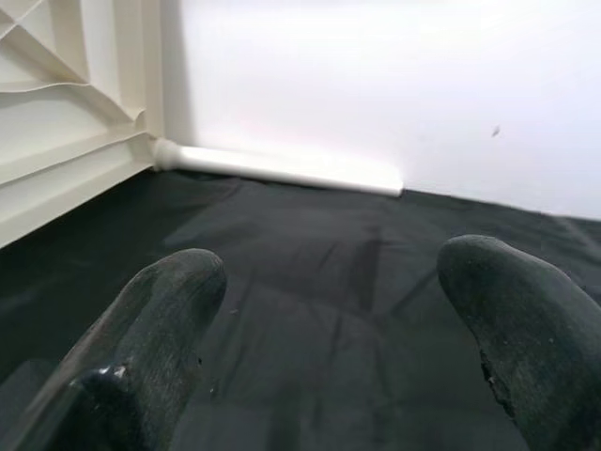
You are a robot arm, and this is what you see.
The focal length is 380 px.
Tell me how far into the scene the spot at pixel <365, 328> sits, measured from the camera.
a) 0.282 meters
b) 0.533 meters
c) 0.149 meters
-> a) 0.282 meters
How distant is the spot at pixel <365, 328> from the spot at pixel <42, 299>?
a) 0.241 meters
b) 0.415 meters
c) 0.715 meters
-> a) 0.241 meters
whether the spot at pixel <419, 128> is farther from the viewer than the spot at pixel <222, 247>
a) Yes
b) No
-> a) Yes
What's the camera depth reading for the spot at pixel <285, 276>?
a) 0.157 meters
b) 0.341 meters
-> b) 0.341 meters
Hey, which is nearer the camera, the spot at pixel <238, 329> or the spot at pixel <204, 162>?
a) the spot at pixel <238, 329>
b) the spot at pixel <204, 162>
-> a) the spot at pixel <238, 329>
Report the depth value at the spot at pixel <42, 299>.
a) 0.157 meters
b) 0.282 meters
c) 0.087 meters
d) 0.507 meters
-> b) 0.282 meters
